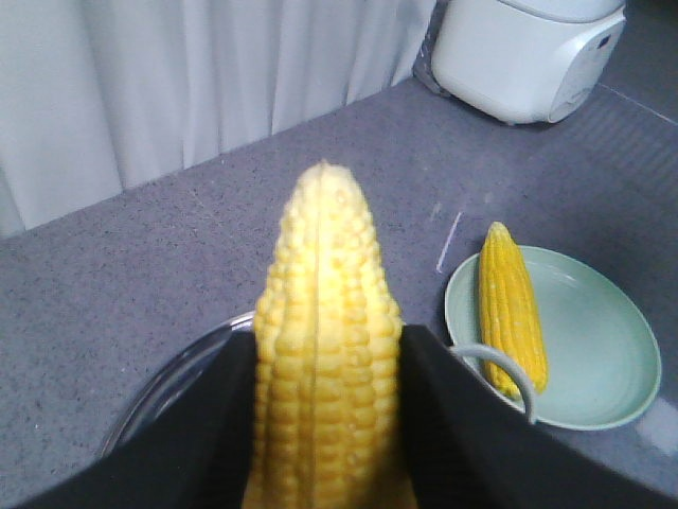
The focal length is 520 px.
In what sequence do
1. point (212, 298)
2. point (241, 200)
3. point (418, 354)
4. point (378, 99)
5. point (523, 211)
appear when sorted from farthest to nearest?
point (378, 99)
point (523, 211)
point (241, 200)
point (212, 298)
point (418, 354)

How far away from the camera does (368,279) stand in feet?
0.370

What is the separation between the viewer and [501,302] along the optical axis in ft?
1.533

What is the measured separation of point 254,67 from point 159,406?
0.419 metres

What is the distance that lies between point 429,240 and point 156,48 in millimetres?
342

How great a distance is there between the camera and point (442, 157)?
2.234ft

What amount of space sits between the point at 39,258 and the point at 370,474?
0.491 m

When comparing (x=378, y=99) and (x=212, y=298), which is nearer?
(x=212, y=298)

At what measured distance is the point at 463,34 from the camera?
695mm

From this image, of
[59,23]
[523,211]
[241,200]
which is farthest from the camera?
[523,211]

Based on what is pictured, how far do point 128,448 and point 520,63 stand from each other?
2.260 ft

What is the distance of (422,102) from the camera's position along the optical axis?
0.761 metres

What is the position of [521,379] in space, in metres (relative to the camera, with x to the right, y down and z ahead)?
(0.127, 0.098, 0.345)

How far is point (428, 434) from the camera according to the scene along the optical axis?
90 millimetres

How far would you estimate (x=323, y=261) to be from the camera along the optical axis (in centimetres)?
11.0

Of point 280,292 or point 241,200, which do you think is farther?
point 241,200

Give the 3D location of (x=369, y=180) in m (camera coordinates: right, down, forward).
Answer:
(0.051, -0.058, 0.634)

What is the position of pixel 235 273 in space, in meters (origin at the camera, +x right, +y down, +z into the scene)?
(-0.090, 0.044, 0.518)

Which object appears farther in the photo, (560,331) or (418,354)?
(560,331)

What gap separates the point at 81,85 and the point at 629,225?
0.612 m

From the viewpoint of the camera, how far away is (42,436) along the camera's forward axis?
396 mm

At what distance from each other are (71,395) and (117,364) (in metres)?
0.040

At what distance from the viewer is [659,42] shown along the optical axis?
0.967 meters
